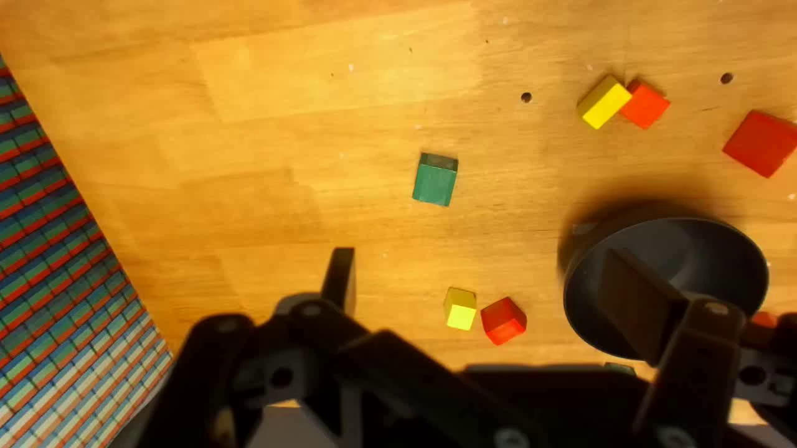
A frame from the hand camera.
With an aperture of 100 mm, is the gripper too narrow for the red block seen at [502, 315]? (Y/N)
N
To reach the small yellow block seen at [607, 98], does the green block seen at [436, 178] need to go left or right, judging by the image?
right
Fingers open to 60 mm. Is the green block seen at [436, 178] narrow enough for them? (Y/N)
Y
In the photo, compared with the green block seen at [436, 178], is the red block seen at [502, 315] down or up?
down
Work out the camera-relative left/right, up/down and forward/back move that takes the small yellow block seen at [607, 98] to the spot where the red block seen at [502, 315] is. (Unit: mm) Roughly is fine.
53 left; 205 down; 147 forward
